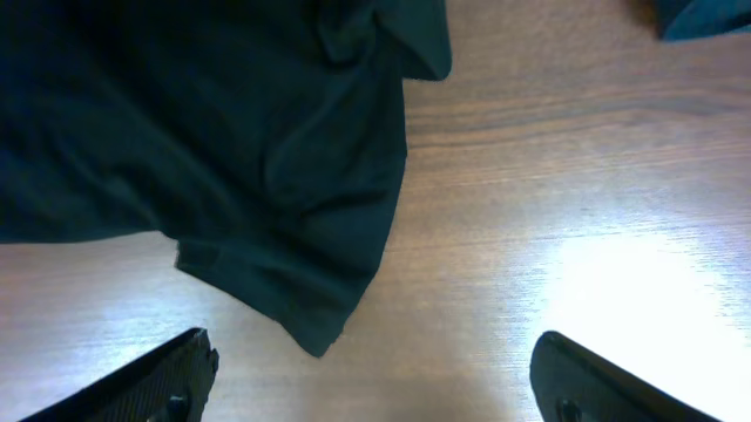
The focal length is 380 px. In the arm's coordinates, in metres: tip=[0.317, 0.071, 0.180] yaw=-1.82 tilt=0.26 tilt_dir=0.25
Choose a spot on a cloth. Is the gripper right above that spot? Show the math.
Cloth: at (692, 18)
Spot straight below the gripper: (406, 205)
Offset right in the picture ≈ 0.161 m
Offset up in the picture ≈ 0.117 m
Picture right, in the arm's axes = (cos(yaw), sin(yaw)) = (cos(-1.82), sin(-1.82)) = (-0.247, -0.969)
Picture up, in the arm's axes = (-sin(yaw), cos(yaw)) = (0.969, -0.247)
Move = offset right · picture right + offset up · picture up = 0.161 · (-0.247, -0.969) + 0.117 · (0.969, -0.247) = (0.074, -0.185) m
Target = tip + move = (0.317, 0.071) + (0.074, -0.185) = (0.391, -0.114) m
Length of the move = √(0.074² + (-0.185)²) = 0.199 m
Lined up (within 0.02 m)? 0.199 ≥ 0.02, so no
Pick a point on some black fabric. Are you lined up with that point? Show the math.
Black fabric: at (202, 115)
Spot straight below the gripper: (406, 205)
Offset right in the picture ≈ -0.154 m
Offset up in the picture ≈ 0.066 m
Picture right, in the arm's axes = (cos(yaw), sin(yaw)) = (cos(-1.82), sin(-1.82)) = (-0.247, -0.969)
Picture up, in the arm's axes = (-sin(yaw), cos(yaw)) = (0.969, -0.247)
Move = offset right · picture right + offset up · picture up = -0.154 · (-0.247, -0.969) + 0.066 · (0.969, -0.247) = (0.102, 0.133) m
Target = tip + move = (0.317, 0.071) + (0.102, 0.133) = (0.419, 0.204) m
Length of the move = √(0.102² + 0.133²) = 0.168 m
Lined up (within 0.02 m)? 0.168 ≥ 0.02, so no
